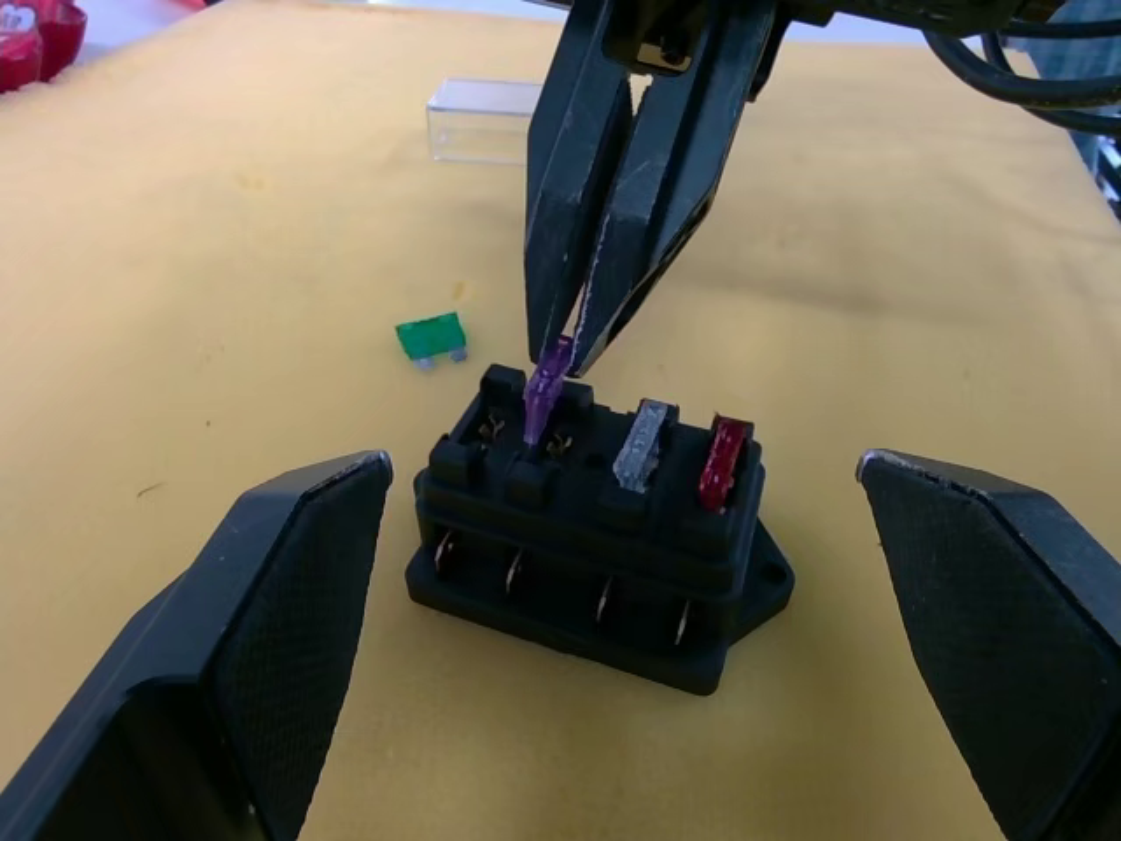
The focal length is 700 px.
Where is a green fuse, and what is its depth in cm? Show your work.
Position in the image: (431, 339)
Edge pixels: (401, 348), (464, 334)
Span in the image = √((464 − 401)² + (348 − 334)²) = 65 px
Actual span ≈ 1.8 cm
Distance = focal length × actual span ÷ span in the image = 700 × 1.8 ÷ 65 = 19.4 cm
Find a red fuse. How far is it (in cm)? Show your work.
Position in the image: (726, 463)
Edge pixels: (711, 511), (735, 419)
Span in the image = √((735 − 711)² + (511 − 419)²) = 95 px
Actual span ≈ 1.8 cm
Distance = focal length × actual span ÷ span in the image = 700 × 1.8 ÷ 95 = 13.3 cm
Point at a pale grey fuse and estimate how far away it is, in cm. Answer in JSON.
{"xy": [643, 442], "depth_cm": 12.6}
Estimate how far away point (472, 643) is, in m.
0.137
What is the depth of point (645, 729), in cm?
12.4
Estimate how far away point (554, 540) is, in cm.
12.6
